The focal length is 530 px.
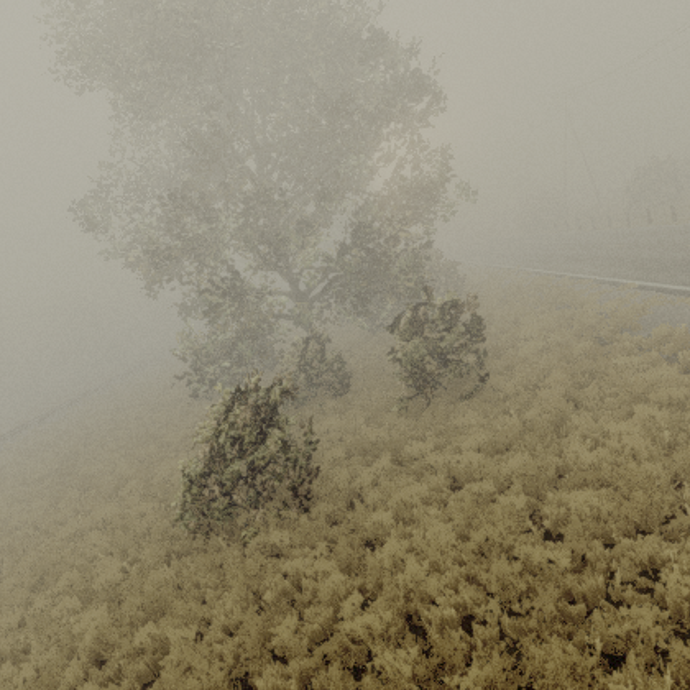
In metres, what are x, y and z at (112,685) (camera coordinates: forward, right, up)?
(6.83, -3.32, -4.88)

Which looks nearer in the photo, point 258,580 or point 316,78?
point 258,580

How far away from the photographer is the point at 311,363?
18.6m

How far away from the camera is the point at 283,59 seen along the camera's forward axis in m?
22.9

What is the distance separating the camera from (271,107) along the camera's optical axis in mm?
23260

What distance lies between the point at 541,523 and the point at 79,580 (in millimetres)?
8946

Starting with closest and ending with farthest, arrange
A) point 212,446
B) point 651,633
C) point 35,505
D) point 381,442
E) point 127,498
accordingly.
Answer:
1. point 651,633
2. point 212,446
3. point 381,442
4. point 127,498
5. point 35,505

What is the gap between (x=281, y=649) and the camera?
6844 millimetres

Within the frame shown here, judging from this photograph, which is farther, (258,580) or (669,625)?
(258,580)

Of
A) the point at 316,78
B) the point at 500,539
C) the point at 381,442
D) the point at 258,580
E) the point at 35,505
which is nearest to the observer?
the point at 500,539

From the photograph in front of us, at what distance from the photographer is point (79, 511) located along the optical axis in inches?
632

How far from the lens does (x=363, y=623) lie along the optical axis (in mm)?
6577

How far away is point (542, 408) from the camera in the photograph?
12598 millimetres

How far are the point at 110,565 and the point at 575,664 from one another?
924 cm

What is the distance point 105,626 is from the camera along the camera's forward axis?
26.7 ft

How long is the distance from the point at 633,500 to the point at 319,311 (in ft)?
49.6

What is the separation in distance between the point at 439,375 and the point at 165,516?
842 cm

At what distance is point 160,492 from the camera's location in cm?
1492

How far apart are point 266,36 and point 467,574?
20.8 meters

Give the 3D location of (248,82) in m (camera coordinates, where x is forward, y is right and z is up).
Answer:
(23.41, -4.28, 11.18)

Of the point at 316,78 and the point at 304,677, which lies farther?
the point at 316,78

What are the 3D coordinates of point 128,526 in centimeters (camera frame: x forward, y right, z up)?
(1270, -559, -470)
